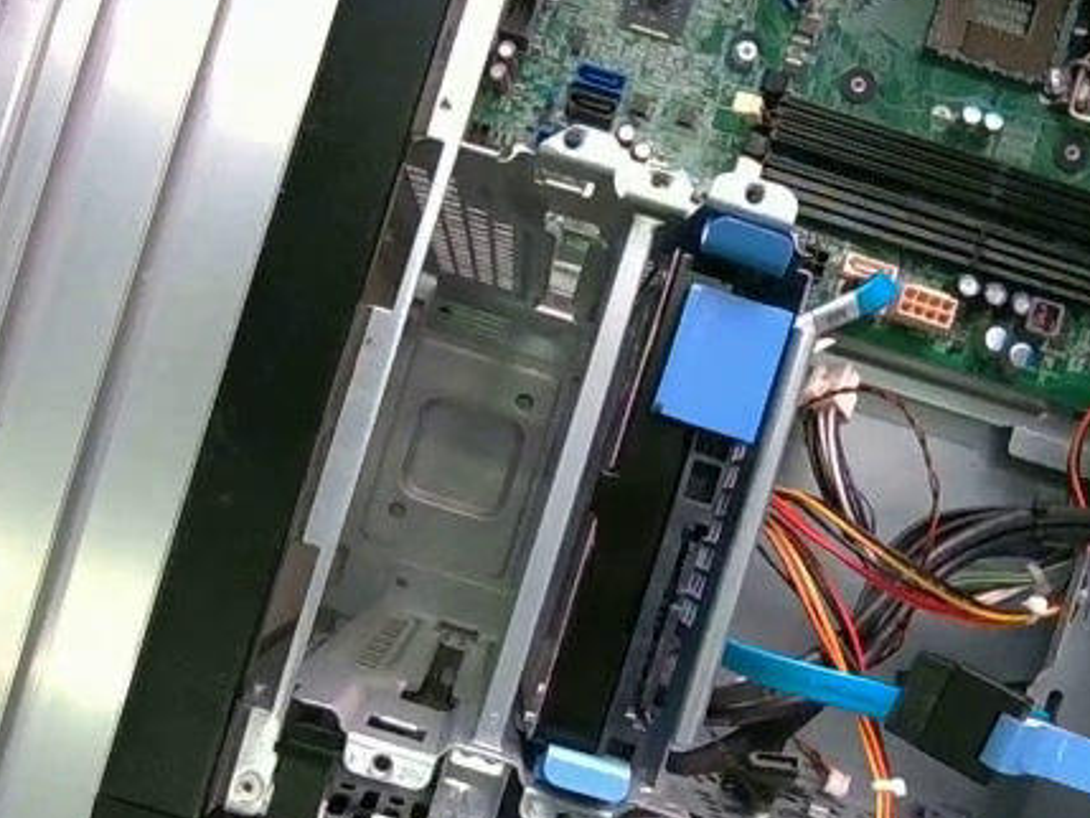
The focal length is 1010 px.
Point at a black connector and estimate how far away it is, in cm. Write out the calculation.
Location: (951, 707)
Edge pixels: (931, 754), (975, 674)
Span in pixels = sqrt((975 - 931)^2 + (754 - 674)^2) = 91 px
True span ≈ 1.3 cm
Distance from the camera = focal length * true span / span in pixels = 1010 * 1.3 / 91 = 14.4 cm
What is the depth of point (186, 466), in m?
0.350
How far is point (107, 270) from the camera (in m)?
0.349
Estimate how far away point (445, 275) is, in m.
0.330
